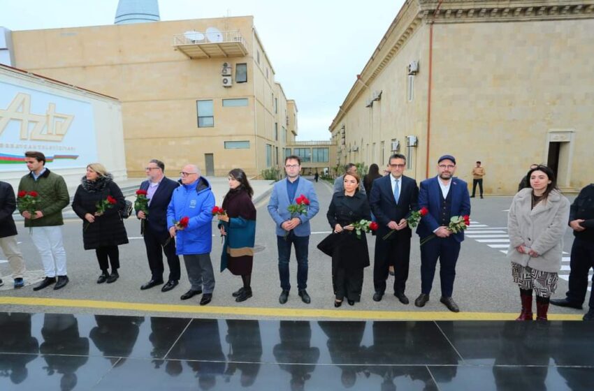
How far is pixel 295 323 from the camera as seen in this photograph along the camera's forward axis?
12.4 ft

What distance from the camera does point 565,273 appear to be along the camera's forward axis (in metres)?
5.53

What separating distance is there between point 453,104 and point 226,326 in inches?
597

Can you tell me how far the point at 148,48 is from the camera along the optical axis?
2738 centimetres

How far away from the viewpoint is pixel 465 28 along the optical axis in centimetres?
1454

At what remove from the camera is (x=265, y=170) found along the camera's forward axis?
105ft

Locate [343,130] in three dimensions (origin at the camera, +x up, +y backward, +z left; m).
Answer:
(9.36, -46.03, -6.66)

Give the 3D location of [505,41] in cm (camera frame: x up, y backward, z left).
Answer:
(702, -1463, -950)

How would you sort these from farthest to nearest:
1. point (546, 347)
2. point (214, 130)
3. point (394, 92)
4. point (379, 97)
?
point (214, 130) → point (379, 97) → point (394, 92) → point (546, 347)

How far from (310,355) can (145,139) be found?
2966 cm

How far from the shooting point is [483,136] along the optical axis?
1528 cm

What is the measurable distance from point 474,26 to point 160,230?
16174 mm

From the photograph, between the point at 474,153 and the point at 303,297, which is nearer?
the point at 303,297

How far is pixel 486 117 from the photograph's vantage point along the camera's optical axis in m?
15.1

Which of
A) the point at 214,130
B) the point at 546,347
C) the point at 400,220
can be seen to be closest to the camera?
the point at 546,347

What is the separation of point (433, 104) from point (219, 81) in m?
19.0

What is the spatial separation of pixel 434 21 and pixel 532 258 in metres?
14.2

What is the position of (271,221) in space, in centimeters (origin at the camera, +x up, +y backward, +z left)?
(-85, -1048, 83)

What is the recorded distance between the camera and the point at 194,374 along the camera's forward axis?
2.90 meters

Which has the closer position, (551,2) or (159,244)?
(159,244)

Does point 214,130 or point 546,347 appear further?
point 214,130

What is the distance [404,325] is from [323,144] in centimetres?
5536

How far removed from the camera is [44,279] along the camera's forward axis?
511 cm
